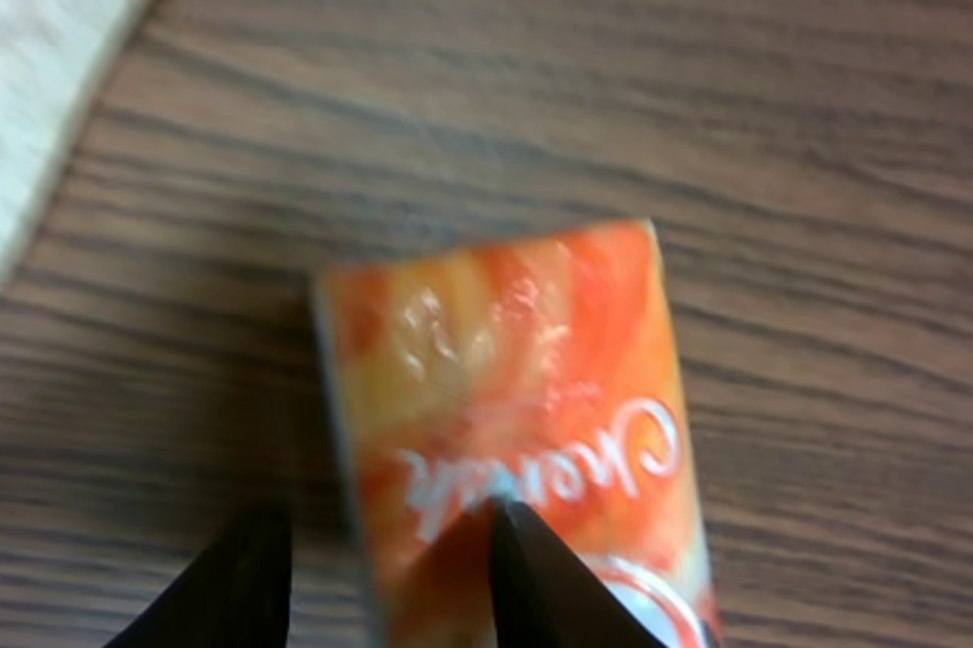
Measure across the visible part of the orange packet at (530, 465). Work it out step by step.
Real size ≈ 5.1 cm
Edges: (350, 495), (689, 439)
Size in the image = √((689 − 350)² + (495 − 439)²) = 344 px
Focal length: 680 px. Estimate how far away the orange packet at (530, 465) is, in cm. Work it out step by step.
Depth = focal length × real size ÷ size in the image = 680 × 5.1 ÷ 344 = 10.1 cm
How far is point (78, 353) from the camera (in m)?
0.11
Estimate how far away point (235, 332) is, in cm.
11.6
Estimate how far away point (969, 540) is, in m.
0.13
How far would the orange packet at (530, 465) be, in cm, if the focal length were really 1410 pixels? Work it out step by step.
Depth = focal length × real size ÷ size in the image = 1410 × 5.1 ÷ 344 = 20.9 cm
